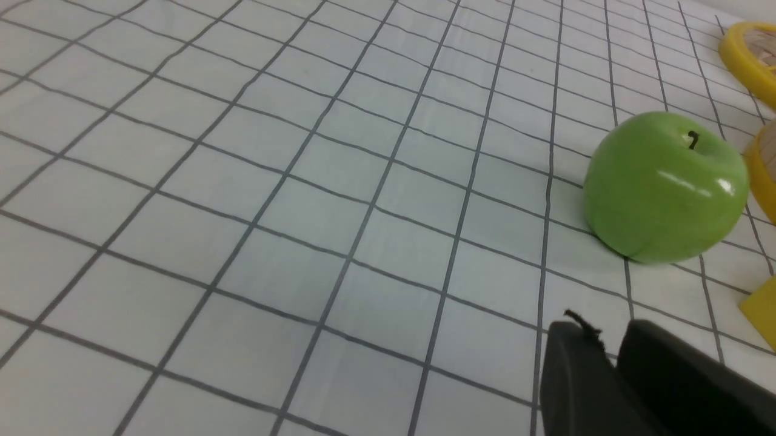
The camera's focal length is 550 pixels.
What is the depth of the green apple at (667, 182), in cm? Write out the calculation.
Actual span ≈ 7.8 cm
Endpoints: (622, 254), (703, 127)
Span in the image = √((703 - 622)² + (254 - 127)²) = 151 px
Depth = focal length · actual span / span in the image = 550 · 7.8 / 151 = 28.4 cm
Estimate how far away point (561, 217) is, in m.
0.323
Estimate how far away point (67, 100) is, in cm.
28.4
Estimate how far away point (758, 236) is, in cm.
36.3
